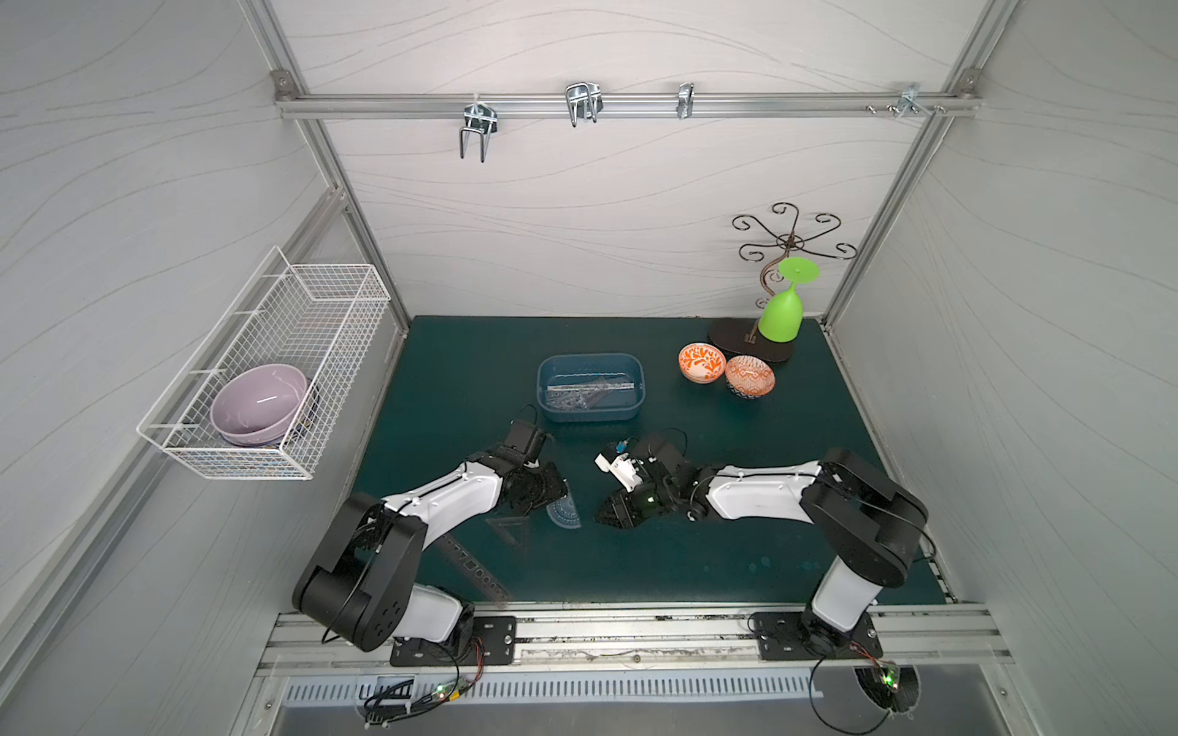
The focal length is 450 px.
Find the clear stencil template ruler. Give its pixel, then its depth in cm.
(580, 397), 106.4 cm
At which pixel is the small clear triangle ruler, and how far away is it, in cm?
(518, 535), 86.8 cm
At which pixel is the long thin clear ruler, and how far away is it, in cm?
(583, 387), 107.7 cm
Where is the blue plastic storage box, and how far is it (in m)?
(571, 387), 1.080 m
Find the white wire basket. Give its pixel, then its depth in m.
(300, 332), 0.774 m
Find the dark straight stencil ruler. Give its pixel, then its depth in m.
(488, 581), 0.815 m
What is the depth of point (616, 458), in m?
0.808
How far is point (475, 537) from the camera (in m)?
0.862
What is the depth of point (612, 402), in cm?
106.7
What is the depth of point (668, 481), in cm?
71.3
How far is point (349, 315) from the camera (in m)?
0.694
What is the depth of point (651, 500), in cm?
76.3
